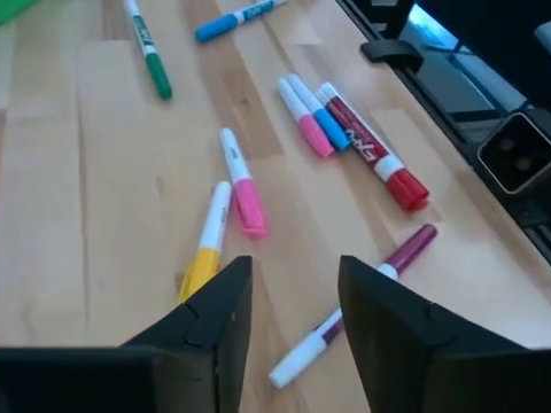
Does the point at 493,154 appear closer to the camera than the point at 177,234 in this picture? Format: JSON
Answer: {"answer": false}
The point at 328,353 is how far from the camera (millimeters)? Format: JSON
Answer: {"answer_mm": 182}
what depth is the point at 331,47 at
(Unit: millimeters) Format: JSON
Answer: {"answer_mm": 360}
Which is further off, the point at 463,246 or the point at 196,256? Format: JSON
Answer: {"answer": "point at 463,246"}
How far off is the point at 113,328 from whoever took this picture (millimeters)? Format: JSON
Answer: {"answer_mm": 171}
Measure the straight-line distance from the point at 331,47 to the point at 177,234. (Unit: millimeters) Format: JSON
Answer: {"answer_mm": 251}
In the actual world, the point at 328,353 is how far from the point at 196,256 (millimeters)? Format: JSON
Answer: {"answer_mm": 82}
